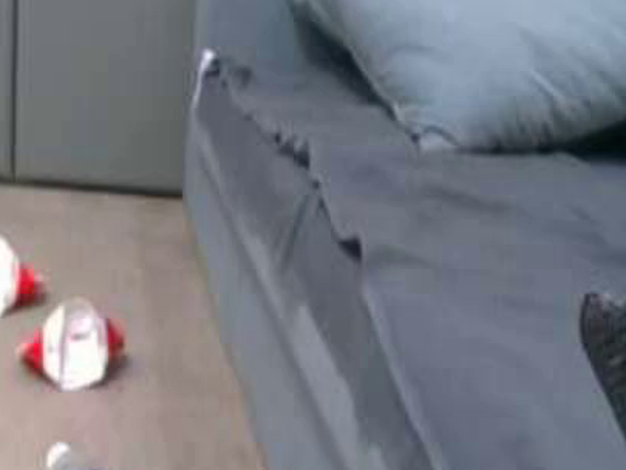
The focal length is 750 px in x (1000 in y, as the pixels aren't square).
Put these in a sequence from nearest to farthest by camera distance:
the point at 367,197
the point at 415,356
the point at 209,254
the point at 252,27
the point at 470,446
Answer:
1. the point at 470,446
2. the point at 415,356
3. the point at 367,197
4. the point at 209,254
5. the point at 252,27

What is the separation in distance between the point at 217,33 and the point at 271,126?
634mm

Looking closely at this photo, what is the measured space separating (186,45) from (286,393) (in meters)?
1.006

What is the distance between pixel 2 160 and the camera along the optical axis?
1636 mm

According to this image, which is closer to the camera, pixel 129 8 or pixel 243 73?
pixel 243 73

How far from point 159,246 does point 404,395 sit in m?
1.037

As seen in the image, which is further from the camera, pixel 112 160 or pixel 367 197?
pixel 112 160

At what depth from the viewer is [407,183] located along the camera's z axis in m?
0.800

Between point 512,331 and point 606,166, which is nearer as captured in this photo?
point 512,331

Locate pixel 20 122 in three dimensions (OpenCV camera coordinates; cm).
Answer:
(-65.4, -19.0, 162.5)

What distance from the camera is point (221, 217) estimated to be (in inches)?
45.14

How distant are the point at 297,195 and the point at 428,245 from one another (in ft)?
0.530

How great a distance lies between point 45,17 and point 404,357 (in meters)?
1.306

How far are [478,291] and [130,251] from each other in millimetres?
964

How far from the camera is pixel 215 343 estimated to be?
3.863 ft

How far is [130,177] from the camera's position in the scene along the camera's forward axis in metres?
1.725

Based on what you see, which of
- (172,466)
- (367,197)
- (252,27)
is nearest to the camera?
(367,197)

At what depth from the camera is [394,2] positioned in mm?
1174

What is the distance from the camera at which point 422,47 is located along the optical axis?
43.09 inches

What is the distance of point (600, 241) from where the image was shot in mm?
776

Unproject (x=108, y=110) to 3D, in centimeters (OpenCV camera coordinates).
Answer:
(-46.2, -21.1, 167.4)

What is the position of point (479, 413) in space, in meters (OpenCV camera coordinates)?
(0.096, 0.080, 0.460)

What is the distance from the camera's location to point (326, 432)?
0.688 m
